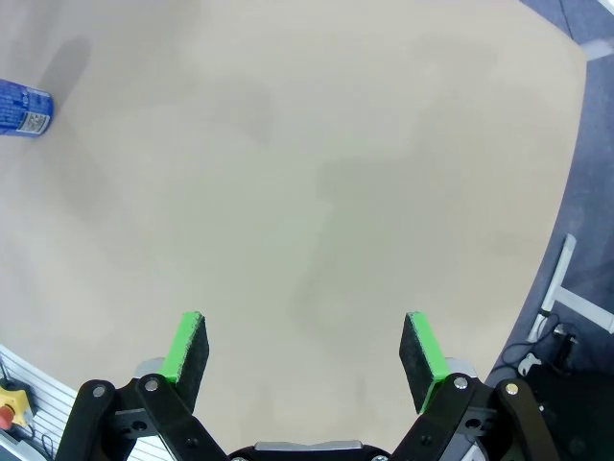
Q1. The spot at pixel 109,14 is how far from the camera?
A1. 26.3 cm

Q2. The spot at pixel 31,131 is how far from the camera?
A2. 25.5 cm

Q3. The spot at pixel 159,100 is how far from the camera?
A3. 28.2 cm

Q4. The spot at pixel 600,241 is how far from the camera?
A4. 118.5 cm

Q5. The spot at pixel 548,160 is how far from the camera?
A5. 30.6 cm

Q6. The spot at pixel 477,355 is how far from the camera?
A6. 34.0 cm

